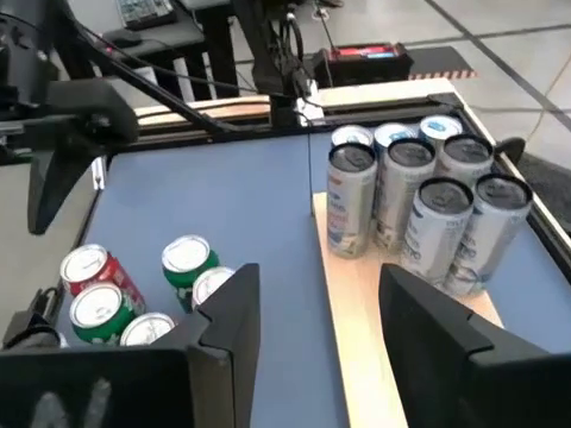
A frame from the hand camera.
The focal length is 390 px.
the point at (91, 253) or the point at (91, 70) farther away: point at (91, 70)
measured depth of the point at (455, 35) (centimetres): 315.5
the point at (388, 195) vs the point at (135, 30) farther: point at (135, 30)
